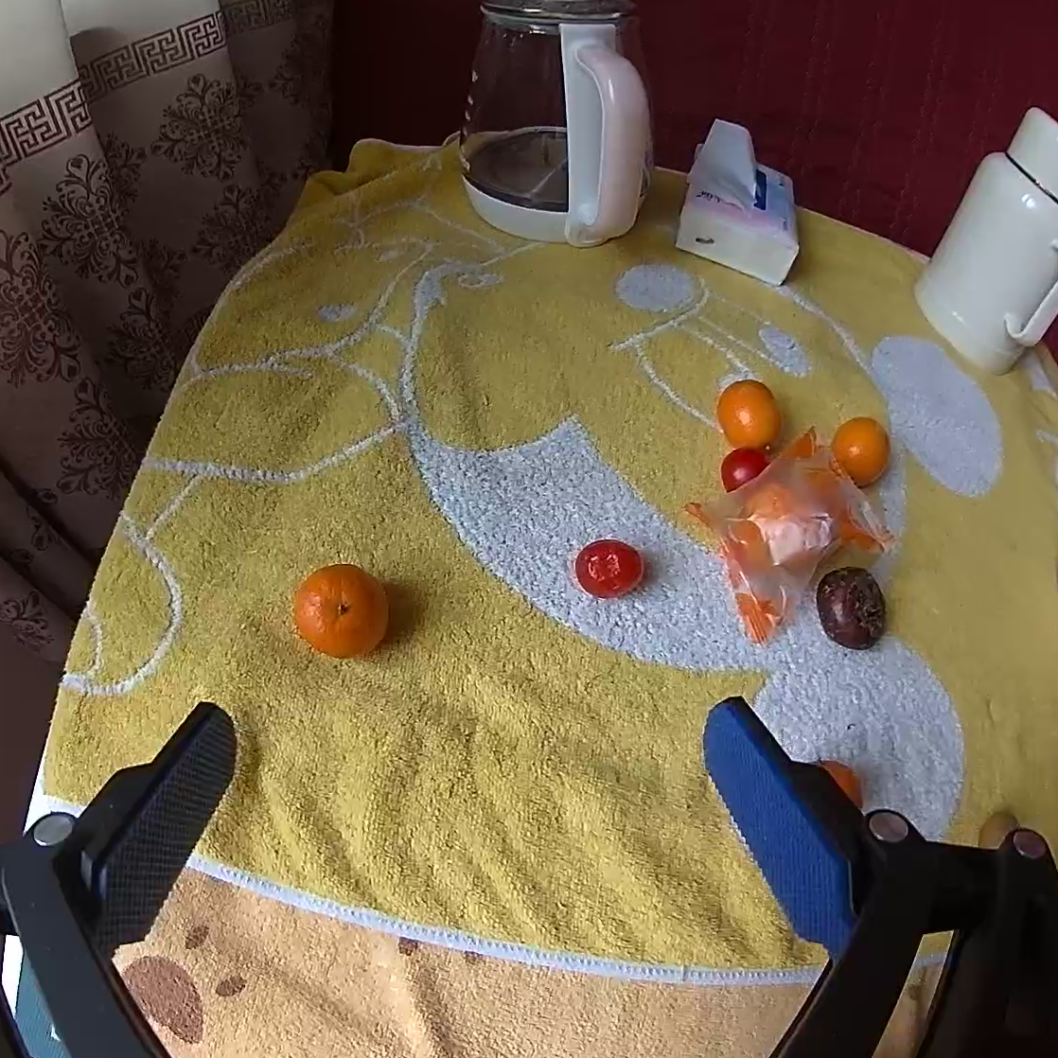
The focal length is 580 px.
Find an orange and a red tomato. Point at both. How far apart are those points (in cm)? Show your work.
Orange: at (339, 604), depth ≈ 23.0 cm
Red tomato: at (607, 566), depth ≈ 24.7 cm
Difference in the image plane ≈ 11.3 cm
Depth difference = 24.7 - 23.0 = 1.7 cm
Total distance = sqrt(difference in the image plane^2 + depth difference^2) = sqrt(11.3^2 + 1.7^2) = 11.4 cm
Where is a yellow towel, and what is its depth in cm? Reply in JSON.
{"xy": [417, 395], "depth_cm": 31.4}
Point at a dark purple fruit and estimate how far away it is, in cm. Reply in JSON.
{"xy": [849, 600], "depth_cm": 23.5}
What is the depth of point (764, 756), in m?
0.08
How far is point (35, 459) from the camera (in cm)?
39.3
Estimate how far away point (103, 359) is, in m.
0.50
